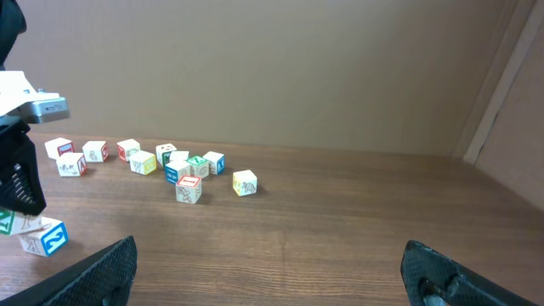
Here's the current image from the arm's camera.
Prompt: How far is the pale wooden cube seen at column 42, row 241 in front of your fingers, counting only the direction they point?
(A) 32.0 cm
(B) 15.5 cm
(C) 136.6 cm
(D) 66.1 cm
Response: B

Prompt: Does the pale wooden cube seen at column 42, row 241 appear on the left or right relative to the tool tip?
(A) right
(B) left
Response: B

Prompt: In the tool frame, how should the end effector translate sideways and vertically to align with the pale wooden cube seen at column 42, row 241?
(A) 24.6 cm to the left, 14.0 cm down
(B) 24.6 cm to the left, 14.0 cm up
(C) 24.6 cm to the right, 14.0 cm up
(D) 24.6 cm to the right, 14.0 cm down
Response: A

